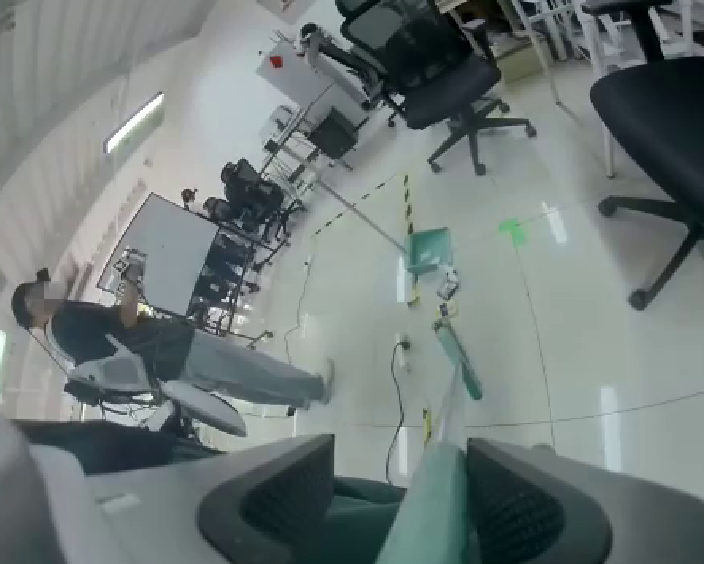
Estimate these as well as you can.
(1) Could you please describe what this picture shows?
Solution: A gripper holds a green handle above a shiny pale floor in a workspace with office chairs, a dustpan, some litter and a person standing to the left.
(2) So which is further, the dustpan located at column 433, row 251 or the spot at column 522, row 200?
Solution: dustpan located at column 433, row 251
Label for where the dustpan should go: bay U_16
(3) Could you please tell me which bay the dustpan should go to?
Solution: Bay U_16
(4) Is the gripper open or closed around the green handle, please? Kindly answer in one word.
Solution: Closed
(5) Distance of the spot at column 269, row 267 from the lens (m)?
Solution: 3.54
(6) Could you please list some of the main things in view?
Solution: Broom, dustpan, office chairs, table, person, cable
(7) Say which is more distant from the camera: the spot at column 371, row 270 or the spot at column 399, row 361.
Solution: spot at column 371, row 270
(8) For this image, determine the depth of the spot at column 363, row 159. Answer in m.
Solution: 2.57
